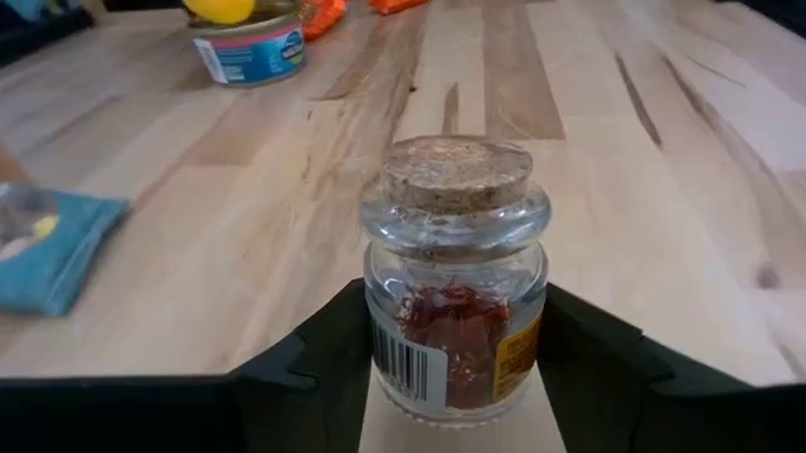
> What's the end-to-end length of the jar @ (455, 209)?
2.5 inches
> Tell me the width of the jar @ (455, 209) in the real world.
1.4 inches
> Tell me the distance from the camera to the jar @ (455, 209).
2.9 inches
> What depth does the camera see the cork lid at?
3.1 inches
